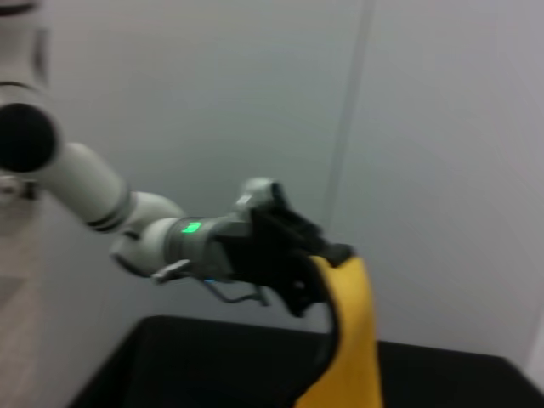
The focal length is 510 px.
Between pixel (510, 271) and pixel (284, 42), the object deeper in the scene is pixel (510, 271).
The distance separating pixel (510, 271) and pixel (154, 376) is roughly 55.7 cm.
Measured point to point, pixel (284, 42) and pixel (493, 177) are 36.6 cm apart.
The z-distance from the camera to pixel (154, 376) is 64.4 cm.
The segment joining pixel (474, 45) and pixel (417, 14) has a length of 9.3 cm.
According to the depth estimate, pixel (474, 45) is 71.7 cm from the camera.
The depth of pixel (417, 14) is 69.8 cm.
